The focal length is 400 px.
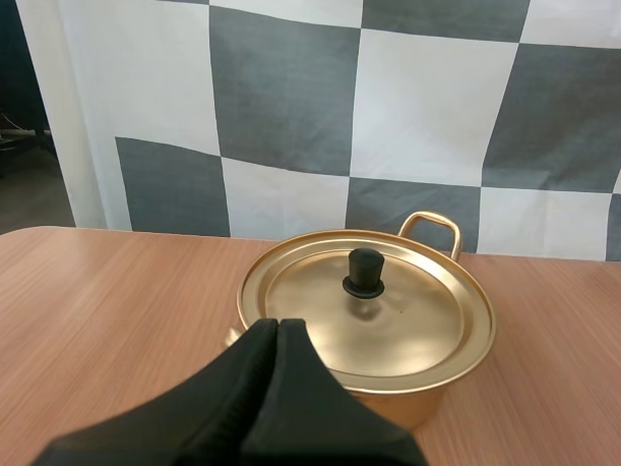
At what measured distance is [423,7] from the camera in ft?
1.257

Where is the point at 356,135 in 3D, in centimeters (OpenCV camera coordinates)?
(5.1, -10.8, 43.8)

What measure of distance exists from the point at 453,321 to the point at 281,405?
0.696 ft

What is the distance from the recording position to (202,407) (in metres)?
0.066

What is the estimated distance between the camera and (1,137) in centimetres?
294.8

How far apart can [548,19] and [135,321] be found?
0.466 m

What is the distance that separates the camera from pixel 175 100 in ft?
1.489

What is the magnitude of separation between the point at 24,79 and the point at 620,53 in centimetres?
299.0

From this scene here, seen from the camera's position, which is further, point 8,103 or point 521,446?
point 8,103

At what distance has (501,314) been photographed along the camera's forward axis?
1.191 feet

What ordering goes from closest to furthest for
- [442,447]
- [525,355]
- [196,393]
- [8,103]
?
[196,393] → [442,447] → [525,355] → [8,103]

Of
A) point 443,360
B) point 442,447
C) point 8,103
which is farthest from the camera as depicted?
point 8,103

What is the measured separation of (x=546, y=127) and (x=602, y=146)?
7.1 cm

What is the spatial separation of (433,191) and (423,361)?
27.9 cm

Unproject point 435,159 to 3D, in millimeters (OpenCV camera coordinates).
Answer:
(142, -84, 446)

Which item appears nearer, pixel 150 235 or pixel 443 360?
pixel 443 360

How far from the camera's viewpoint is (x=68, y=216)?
2134mm

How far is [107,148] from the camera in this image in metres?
0.519

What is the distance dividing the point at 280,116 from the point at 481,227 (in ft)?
0.870

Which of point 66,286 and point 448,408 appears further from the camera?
point 66,286

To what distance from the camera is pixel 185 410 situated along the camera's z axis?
0.065 meters

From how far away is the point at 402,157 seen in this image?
0.445 m

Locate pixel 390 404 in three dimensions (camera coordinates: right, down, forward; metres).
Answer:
(0.044, 0.094, 0.213)
